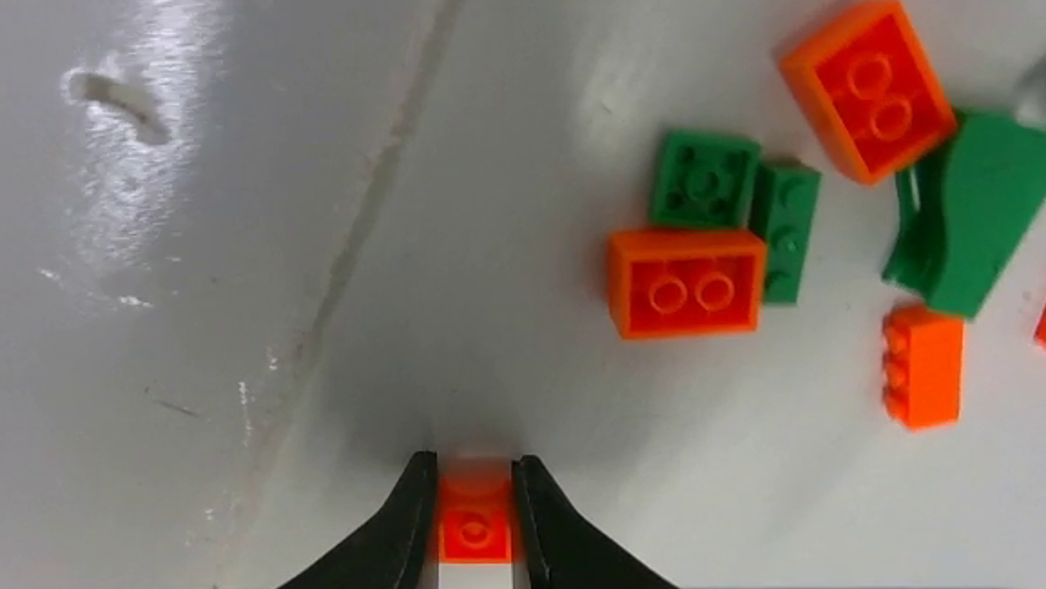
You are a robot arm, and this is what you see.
From the camera's view, relative to the green brick at column 704, row 180, the orange brick at column 925, row 341 is on the right.
Relative to the orange tile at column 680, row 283, the orange brick at column 925, row 341 is on the right in the image.
Along the image's vertical axis, the green brick at column 704, row 180 is displaced from the orange tile in this direction: up.
Sliding the green brick at column 704, row 180 over to the orange brick at column 925, row 341 would move it in the image in this vertical direction: down.
